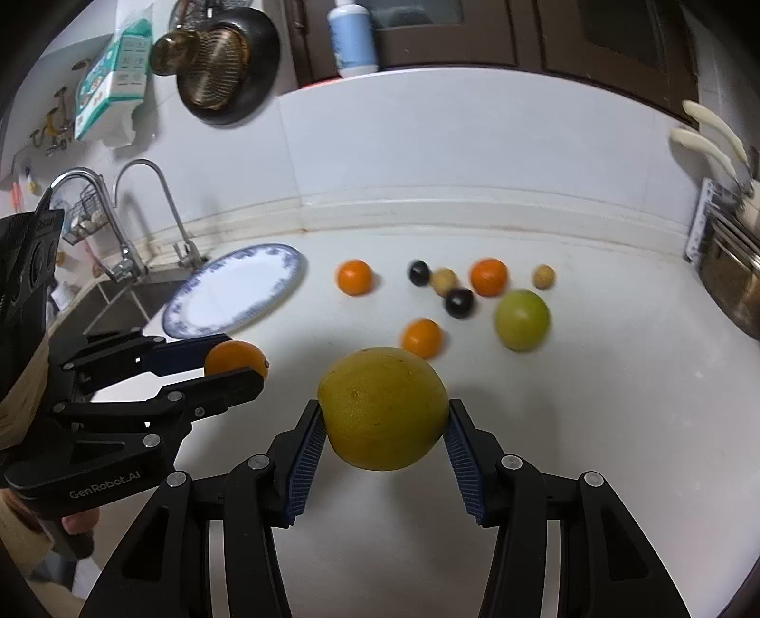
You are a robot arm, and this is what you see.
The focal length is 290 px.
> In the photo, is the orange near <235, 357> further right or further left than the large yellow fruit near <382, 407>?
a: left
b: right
a
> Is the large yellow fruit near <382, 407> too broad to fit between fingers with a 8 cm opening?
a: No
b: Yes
a
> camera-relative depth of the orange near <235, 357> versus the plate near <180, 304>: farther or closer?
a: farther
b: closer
b
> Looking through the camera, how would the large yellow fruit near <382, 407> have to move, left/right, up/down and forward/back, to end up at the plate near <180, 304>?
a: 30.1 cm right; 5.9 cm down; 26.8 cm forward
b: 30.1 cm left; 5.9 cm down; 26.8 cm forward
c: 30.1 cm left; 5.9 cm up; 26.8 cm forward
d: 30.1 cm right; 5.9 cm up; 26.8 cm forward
c
